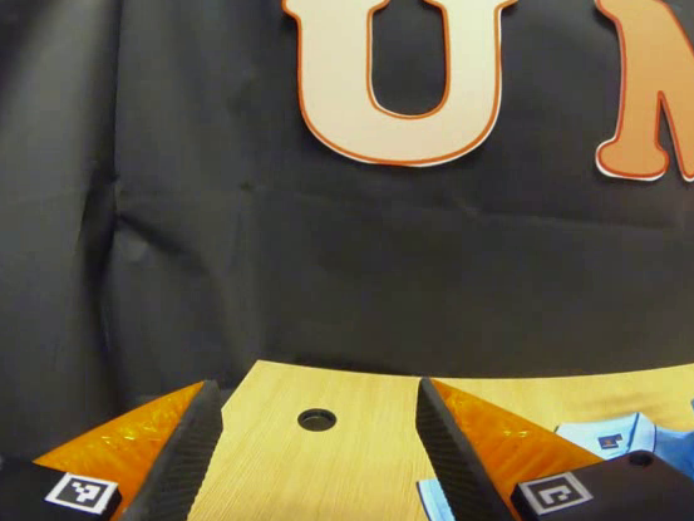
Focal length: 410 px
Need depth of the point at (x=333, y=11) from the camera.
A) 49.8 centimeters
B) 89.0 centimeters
A)
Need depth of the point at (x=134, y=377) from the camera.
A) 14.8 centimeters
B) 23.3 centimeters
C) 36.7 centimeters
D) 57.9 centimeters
D)
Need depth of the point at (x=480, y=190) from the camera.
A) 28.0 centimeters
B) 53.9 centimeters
B)
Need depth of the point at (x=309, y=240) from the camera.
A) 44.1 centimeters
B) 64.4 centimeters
B)
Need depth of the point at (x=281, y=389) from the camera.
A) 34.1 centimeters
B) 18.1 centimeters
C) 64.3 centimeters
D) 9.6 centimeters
C)
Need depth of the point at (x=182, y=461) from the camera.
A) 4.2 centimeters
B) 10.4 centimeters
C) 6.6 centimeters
B)
